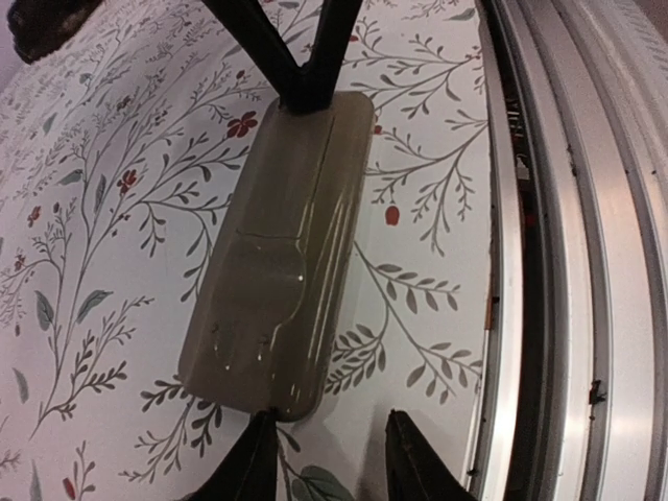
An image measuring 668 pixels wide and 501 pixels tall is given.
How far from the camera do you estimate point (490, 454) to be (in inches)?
3.62

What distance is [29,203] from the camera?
19.9 centimetres

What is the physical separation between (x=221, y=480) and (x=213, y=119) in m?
0.175

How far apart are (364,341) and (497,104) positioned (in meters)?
0.126

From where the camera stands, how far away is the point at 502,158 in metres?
0.136

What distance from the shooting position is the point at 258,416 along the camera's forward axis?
86 mm

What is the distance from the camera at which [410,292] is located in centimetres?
11.9

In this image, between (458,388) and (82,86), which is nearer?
(458,388)

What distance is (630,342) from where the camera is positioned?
0.092m

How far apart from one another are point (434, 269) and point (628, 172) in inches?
4.17

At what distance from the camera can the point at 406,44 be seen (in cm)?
17.9

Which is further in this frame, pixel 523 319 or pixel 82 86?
pixel 82 86

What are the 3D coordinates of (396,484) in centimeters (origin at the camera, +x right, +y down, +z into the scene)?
(1.7, 6.3, 7.9)

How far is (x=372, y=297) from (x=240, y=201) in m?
0.057

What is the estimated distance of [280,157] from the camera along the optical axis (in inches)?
4.95

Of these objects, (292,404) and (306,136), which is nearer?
(292,404)

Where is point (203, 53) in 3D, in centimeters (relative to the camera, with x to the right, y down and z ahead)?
(-9.3, -13.9, 22.1)
